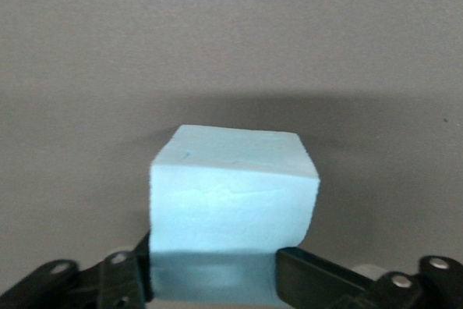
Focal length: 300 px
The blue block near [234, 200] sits 6.9 cm from the gripper's fingertips.
